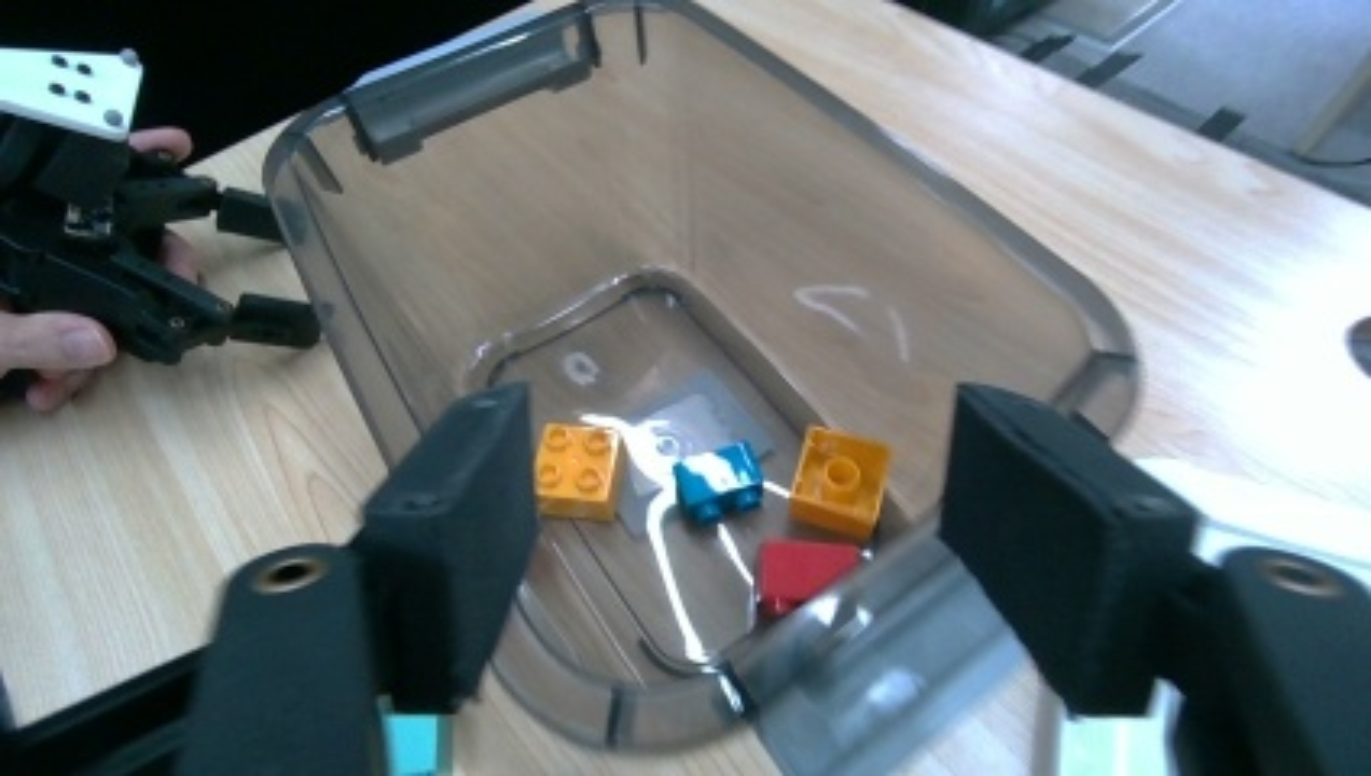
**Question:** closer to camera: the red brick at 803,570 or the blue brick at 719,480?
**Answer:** the red brick

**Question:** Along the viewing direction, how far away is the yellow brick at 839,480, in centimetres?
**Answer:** 27 cm

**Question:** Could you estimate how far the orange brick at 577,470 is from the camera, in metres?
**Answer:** 0.27 m

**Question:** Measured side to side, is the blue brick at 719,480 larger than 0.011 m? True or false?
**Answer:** true

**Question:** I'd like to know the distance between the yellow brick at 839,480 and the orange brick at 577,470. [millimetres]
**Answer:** 100 mm

